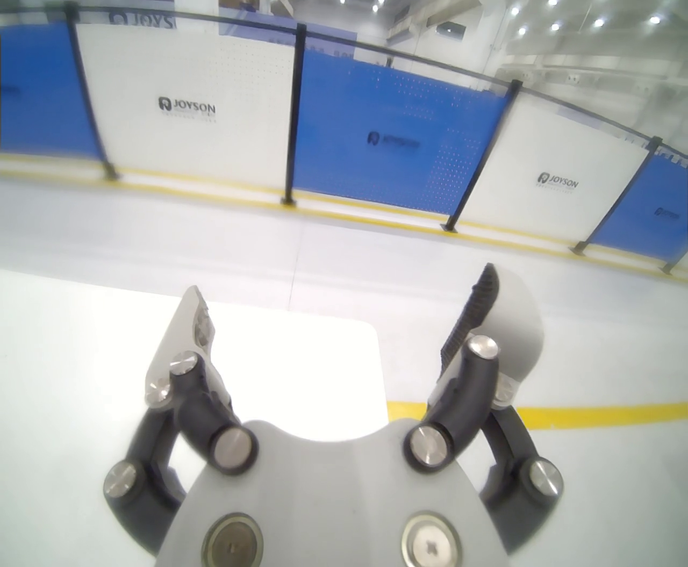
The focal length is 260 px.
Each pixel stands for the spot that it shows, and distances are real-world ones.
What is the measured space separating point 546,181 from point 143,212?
123.14 inches

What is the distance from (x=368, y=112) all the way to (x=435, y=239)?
106.1 centimetres

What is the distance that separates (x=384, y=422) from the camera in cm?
36.6

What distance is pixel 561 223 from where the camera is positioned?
2.35 meters

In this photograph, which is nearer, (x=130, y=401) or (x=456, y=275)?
(x=130, y=401)

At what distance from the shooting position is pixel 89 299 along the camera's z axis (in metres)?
0.43

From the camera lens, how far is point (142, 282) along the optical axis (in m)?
1.29

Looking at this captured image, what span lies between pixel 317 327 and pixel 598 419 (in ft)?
5.10

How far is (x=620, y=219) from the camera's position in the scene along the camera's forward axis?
2.31 meters

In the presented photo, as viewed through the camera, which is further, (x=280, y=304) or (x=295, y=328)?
(x=280, y=304)

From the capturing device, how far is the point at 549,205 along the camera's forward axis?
223.3 centimetres

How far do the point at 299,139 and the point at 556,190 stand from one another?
7.277 feet

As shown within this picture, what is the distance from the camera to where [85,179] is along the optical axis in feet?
6.17

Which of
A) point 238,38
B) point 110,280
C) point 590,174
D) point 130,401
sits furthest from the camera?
point 590,174

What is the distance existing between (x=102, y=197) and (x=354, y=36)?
6.636 ft

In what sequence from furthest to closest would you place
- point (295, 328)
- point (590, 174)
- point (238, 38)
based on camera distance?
1. point (590, 174)
2. point (238, 38)
3. point (295, 328)

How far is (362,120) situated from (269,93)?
0.65 meters

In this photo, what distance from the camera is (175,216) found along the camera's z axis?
172.6 cm

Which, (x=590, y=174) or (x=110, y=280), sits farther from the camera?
(x=590, y=174)

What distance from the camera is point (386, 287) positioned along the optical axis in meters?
1.55

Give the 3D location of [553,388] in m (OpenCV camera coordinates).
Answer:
(1.070, 0.568, 1.219)

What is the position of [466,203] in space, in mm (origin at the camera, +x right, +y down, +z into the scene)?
(1104, -610, 2204)

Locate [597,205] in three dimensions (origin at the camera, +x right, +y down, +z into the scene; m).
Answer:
(2.397, -0.634, 2.230)
